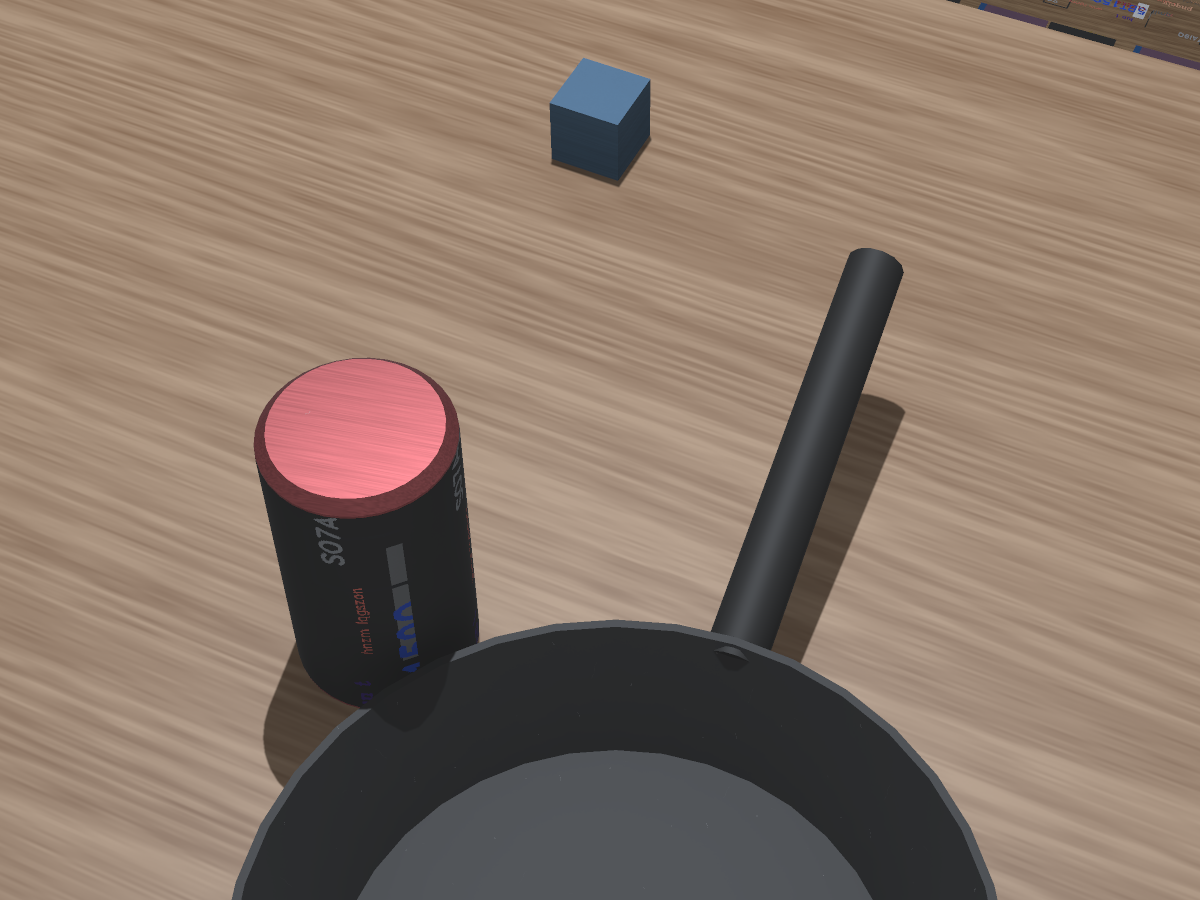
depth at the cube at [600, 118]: 887 mm
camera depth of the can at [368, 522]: 651 mm
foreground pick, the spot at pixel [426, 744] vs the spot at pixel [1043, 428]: The spot at pixel [426, 744]
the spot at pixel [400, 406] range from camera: 670 mm
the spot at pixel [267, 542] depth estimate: 788 mm
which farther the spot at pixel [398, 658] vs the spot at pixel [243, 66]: The spot at pixel [243, 66]
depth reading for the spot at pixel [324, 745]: 680 mm
